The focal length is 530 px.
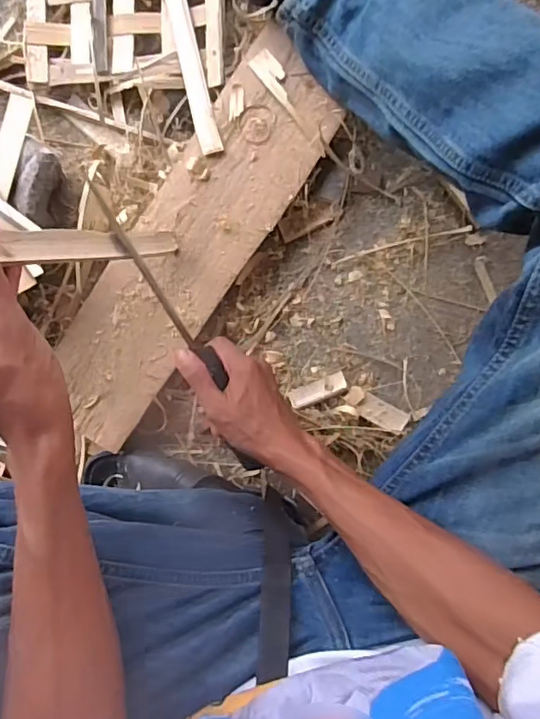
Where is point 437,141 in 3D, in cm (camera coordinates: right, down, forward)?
(13.5, -17.9, 47.5)

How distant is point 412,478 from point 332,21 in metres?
0.436

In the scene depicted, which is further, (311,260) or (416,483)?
(311,260)

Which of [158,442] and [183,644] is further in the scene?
[158,442]

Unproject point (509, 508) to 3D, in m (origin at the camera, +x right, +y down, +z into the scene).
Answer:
(0.174, 0.114, 0.407)

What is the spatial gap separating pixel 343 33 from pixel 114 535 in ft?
1.651

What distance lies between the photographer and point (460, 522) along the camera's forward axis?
422 mm

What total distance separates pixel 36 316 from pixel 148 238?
0.611ft

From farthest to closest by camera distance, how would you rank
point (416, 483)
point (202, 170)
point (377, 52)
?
point (202, 170), point (377, 52), point (416, 483)

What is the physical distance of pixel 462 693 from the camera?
28.2 centimetres

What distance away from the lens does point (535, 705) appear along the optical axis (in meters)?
0.288

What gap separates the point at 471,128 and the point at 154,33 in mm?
386

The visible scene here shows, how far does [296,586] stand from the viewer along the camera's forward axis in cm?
42.3

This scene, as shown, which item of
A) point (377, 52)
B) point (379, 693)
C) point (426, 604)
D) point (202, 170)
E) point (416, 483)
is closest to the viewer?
point (379, 693)

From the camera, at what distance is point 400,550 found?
0.384m

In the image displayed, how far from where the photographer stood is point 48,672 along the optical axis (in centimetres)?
29.5

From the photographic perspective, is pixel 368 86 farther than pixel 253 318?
No

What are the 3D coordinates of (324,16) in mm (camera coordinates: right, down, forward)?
(47, -326, 544)

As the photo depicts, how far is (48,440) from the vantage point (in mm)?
302

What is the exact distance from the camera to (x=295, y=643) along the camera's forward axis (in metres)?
0.394

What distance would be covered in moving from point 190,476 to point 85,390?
15.7 cm

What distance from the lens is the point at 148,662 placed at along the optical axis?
1.253 feet

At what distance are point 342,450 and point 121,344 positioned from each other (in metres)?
0.290
